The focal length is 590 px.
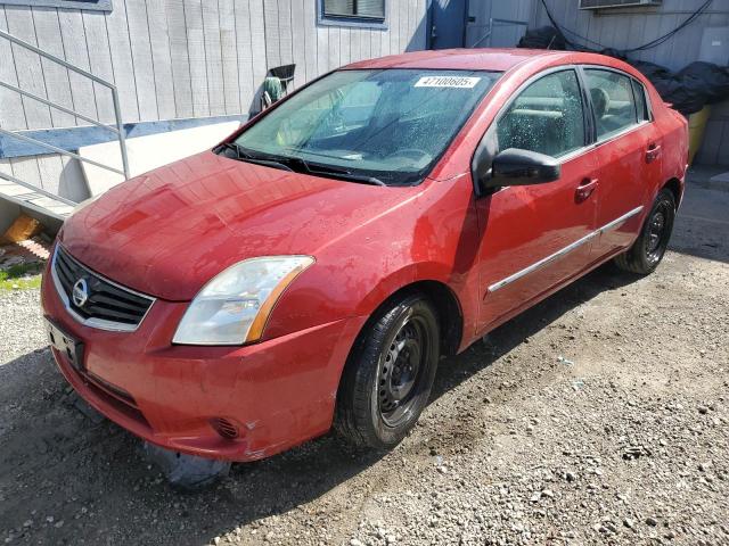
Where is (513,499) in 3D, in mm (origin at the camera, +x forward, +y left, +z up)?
(2352, -589, -900)

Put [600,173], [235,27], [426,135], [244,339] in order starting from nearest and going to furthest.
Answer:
1. [244,339]
2. [426,135]
3. [600,173]
4. [235,27]

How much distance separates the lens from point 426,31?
8.93 meters

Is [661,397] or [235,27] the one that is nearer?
[661,397]

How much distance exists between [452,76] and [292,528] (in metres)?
2.29

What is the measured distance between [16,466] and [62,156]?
3.92 meters

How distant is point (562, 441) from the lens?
2688 mm

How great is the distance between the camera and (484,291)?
9.19 feet

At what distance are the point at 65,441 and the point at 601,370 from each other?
108 inches

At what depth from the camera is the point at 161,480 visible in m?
2.45

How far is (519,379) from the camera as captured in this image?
320 centimetres

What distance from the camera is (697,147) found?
8805 mm

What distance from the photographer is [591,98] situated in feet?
11.6

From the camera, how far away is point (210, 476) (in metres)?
2.40

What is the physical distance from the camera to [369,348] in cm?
229

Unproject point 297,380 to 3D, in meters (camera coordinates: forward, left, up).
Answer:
(2.10, 0.24, -0.38)

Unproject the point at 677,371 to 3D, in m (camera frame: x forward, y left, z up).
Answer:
(3.29, -1.73, -0.55)

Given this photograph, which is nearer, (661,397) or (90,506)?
(90,506)

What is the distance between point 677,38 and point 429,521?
29.0 ft

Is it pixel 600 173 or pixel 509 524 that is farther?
pixel 600 173

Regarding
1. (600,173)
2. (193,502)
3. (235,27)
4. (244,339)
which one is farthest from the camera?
(235,27)

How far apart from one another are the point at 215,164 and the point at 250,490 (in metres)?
1.61

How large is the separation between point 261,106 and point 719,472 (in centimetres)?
604
